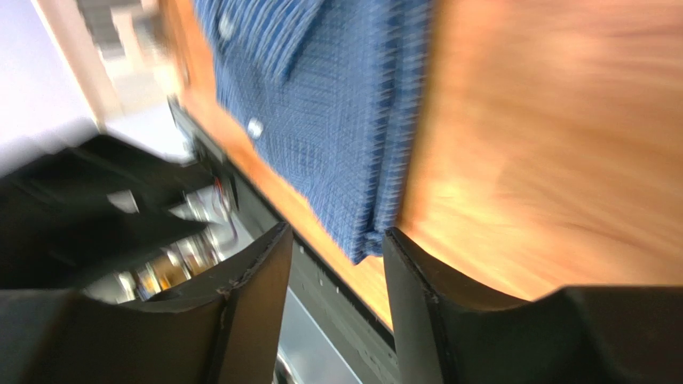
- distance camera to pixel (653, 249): 0.11 m
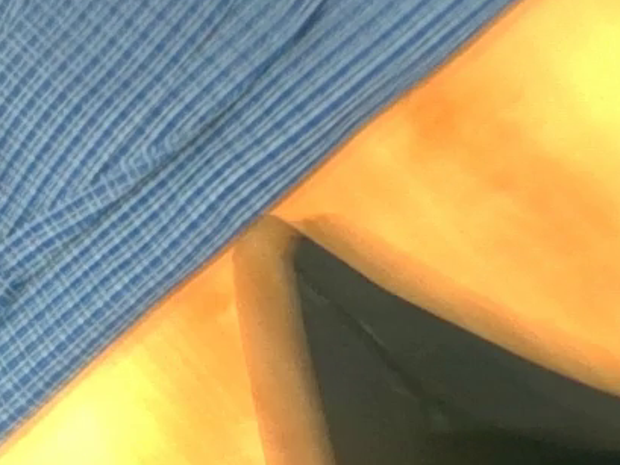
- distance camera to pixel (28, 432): 0.36 m
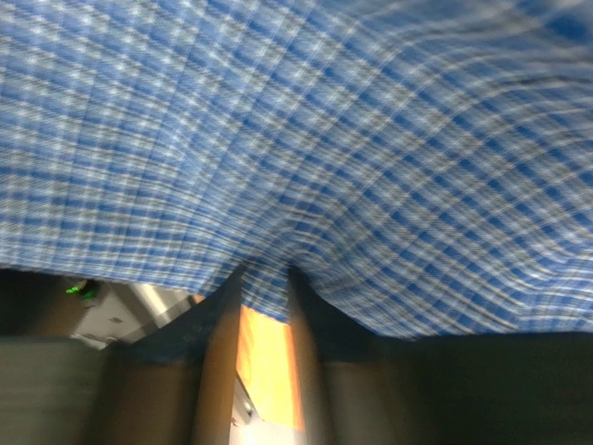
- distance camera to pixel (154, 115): 0.10 m
